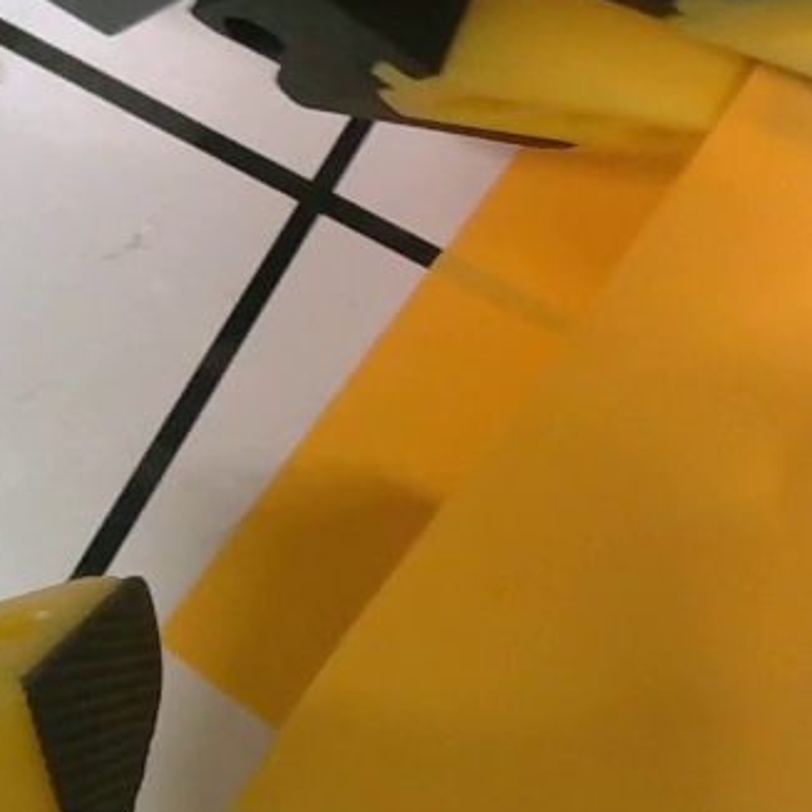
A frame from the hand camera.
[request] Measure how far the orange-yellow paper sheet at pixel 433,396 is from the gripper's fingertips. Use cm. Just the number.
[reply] 5.6
